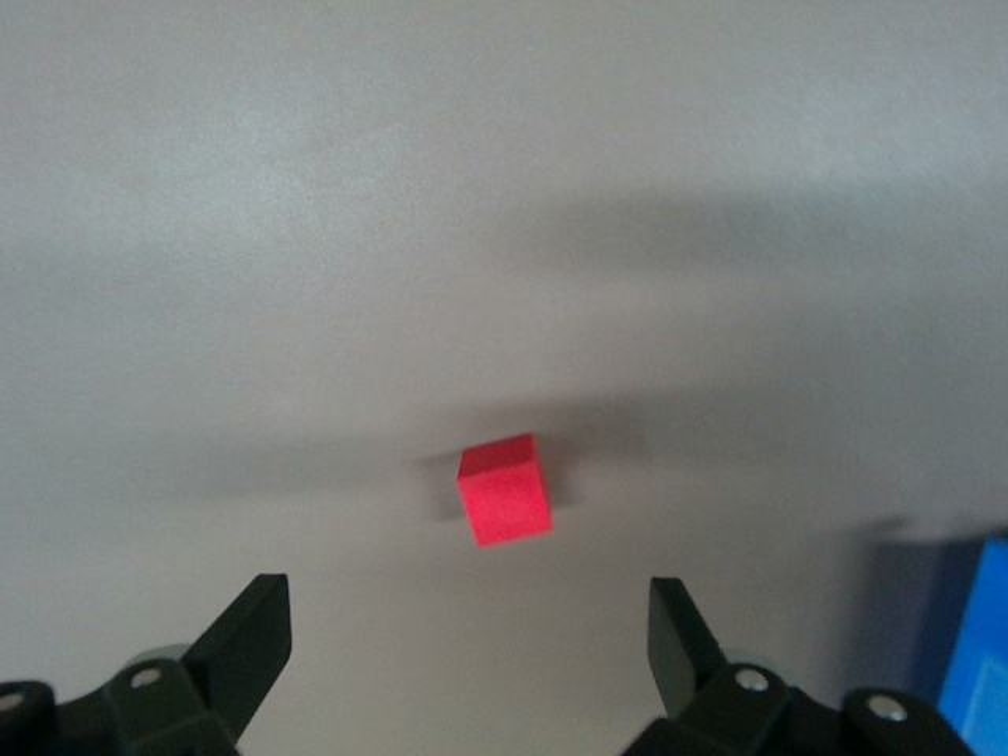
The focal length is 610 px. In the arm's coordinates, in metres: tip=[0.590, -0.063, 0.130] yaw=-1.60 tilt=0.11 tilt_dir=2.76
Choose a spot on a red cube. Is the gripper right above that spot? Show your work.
Red cube: pixel (501, 487)
Going straight down, the gripper lands at: (492, 490)
Offset right in the picture ~ 0.004 m
Offset up in the picture ~ 0.001 m
Picture right, in the arm's axes = (cos(yaw), sin(yaw)) = (cos(-1.60), sin(-1.60)) = (-0.029, -1.000)
Picture up, in the arm's axes = (-sin(yaw), cos(yaw)) = (1.000, -0.029)
Move = offset right * picture right + offset up * picture up = 0.004 * (-0.029, -1.000) + 0.001 * (1.000, -0.029) = (0.001, -0.004) m
Target = tip + move = (0.590, -0.063) + (0.001, -0.004) = (0.591, -0.067) m
Length of the move = sqrt(0.001**2 + (-0.004)**2) = 0.004 m
Lined up (within 0.02 m)? 0.004 < 0.02, so yes
